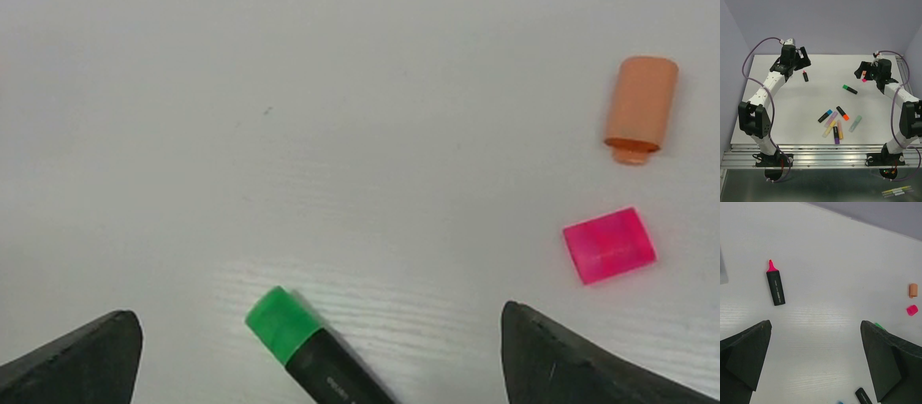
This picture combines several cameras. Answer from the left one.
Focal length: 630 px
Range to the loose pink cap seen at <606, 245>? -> 26 cm
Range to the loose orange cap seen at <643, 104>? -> 26 cm
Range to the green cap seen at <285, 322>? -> 30 cm
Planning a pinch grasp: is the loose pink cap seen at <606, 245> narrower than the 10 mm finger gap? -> no
